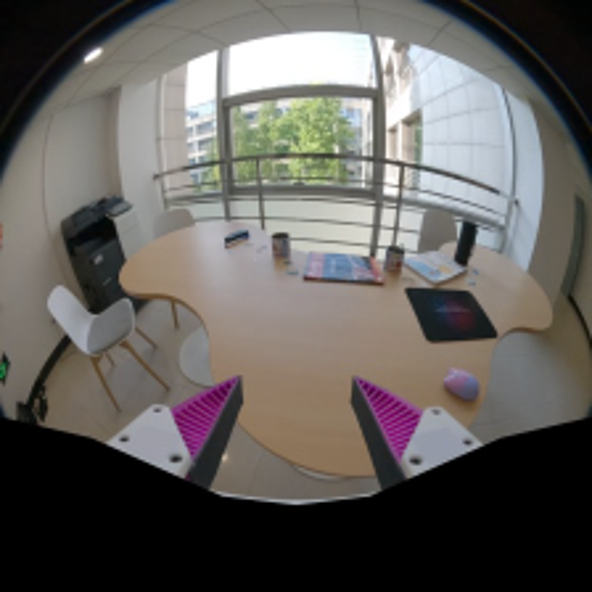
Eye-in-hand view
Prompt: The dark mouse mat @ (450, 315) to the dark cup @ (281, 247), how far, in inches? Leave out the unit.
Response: 25.7

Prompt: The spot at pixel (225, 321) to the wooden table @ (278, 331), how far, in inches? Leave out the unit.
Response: 6.1

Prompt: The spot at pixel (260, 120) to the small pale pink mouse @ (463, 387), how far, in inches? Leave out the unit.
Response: 95.0

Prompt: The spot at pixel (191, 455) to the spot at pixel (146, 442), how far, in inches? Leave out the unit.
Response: 0.8

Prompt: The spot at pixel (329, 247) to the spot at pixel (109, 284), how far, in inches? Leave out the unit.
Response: 81.7

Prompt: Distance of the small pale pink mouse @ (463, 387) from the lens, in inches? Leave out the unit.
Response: 14.4

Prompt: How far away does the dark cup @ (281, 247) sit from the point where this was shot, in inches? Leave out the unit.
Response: 34.8

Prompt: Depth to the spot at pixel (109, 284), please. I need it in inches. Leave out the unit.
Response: 55.3

